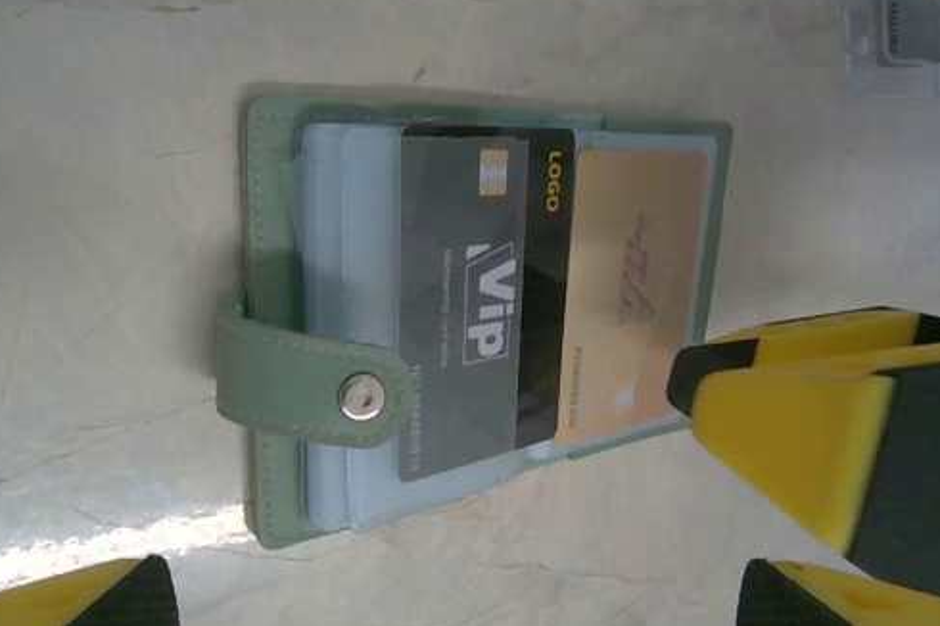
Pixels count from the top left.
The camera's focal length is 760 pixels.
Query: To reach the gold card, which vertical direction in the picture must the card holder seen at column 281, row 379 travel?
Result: Up
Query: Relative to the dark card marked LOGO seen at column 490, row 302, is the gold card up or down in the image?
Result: Up
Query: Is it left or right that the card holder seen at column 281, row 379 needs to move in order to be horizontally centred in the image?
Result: Right
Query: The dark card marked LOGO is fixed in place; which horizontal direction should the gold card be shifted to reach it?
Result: Left
